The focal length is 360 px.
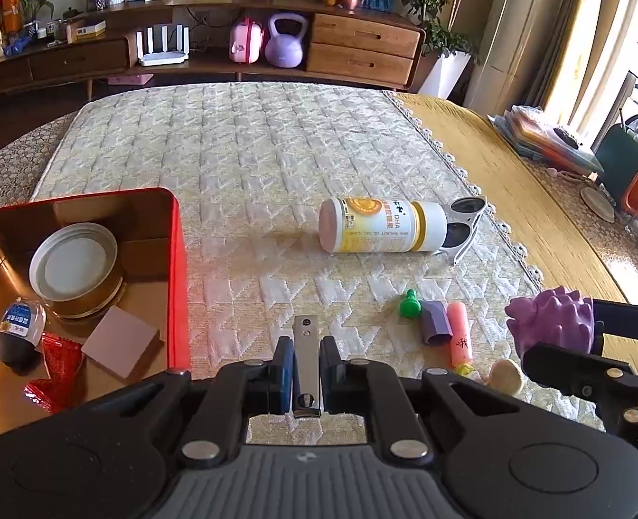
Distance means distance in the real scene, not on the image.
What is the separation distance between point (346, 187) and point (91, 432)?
34.1 cm

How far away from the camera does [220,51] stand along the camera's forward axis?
1.53m

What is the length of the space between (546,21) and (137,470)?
198.7 cm

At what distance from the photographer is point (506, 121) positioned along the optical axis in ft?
1.93

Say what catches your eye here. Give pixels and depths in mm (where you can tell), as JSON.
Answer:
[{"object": "red tin", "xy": [179, 276]}, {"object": "nail clipper", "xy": [306, 362], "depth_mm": 116}]

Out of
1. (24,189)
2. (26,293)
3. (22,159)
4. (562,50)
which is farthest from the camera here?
(562,50)

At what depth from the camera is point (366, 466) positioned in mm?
55

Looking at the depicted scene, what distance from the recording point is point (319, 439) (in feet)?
0.65

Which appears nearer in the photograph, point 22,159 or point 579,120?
point 22,159

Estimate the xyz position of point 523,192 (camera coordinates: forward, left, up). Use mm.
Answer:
(446, -295, 96)

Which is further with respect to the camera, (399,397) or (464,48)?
(464,48)

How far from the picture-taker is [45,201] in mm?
208

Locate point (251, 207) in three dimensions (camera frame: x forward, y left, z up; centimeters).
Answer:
(32.6, 6.3, 4.9)

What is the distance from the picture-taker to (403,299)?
0.27 meters

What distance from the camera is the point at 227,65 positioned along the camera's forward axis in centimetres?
142.3

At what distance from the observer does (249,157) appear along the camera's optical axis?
1.251 feet

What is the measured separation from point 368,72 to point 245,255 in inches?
59.64

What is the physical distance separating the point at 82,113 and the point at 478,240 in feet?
1.79
